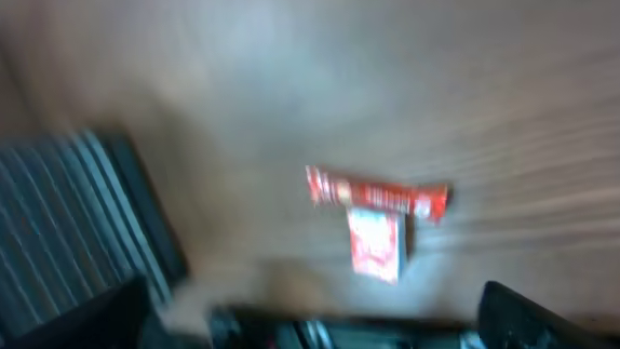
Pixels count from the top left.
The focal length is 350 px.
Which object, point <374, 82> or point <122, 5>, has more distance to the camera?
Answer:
That would be point <122, 5>.
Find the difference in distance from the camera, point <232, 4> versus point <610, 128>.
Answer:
Approximately 14.4 cm.
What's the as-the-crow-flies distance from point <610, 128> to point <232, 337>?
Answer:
My estimate is 49.9 cm.
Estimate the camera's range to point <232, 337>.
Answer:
About 51.1 cm.
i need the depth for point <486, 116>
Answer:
28.0 cm, roughly.
